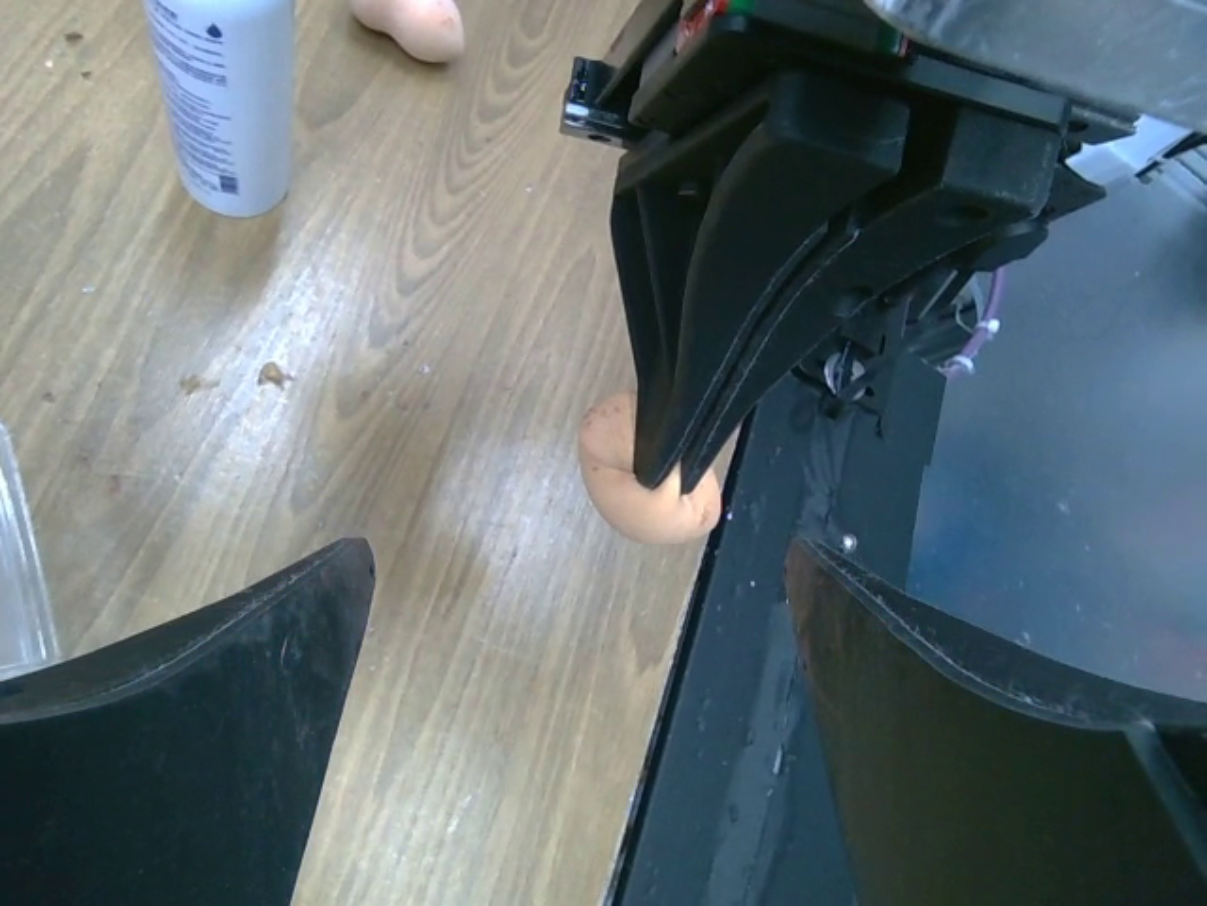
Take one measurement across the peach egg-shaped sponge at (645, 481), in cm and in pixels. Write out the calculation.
Actual size ~ 4.8 cm
Opposite edges: (582, 421), (701, 535)
Size in pixels = sqrt((701 - 582)**2 + (535 - 421)**2) = 165 px
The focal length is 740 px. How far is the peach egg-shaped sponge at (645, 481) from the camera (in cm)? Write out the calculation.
Distance from the camera = focal length * actual size / size in pixels = 740 * 4.8 / 165 = 21.5 cm
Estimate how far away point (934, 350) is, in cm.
47.6
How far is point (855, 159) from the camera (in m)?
0.109
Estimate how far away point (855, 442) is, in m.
0.432
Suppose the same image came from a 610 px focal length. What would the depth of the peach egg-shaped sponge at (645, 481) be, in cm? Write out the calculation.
Distance from the camera = focal length * actual size / size in pixels = 610 * 4.8 / 165 = 17.7 cm
